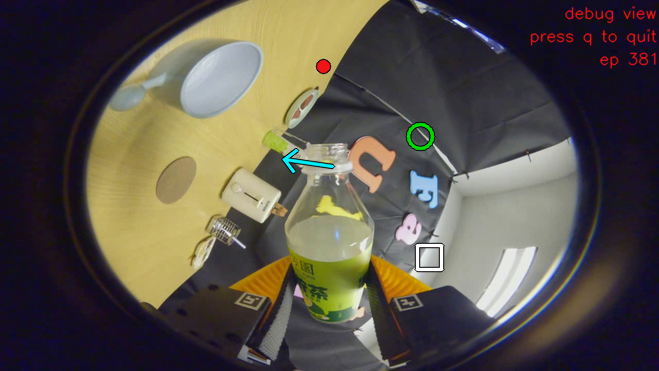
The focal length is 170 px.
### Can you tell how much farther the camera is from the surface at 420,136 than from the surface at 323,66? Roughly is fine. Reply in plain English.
The depth gap between the surface at 323,66 and the farther surface at 420,136 is 54 centimetres.

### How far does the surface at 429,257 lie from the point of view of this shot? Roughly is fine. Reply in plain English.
In camera coordinates, the surface at 429,257 has a depth of 140 centimetres.

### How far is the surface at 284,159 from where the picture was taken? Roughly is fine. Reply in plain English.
The z-distance from the camera to the surface at 284,159 is 75 centimetres.

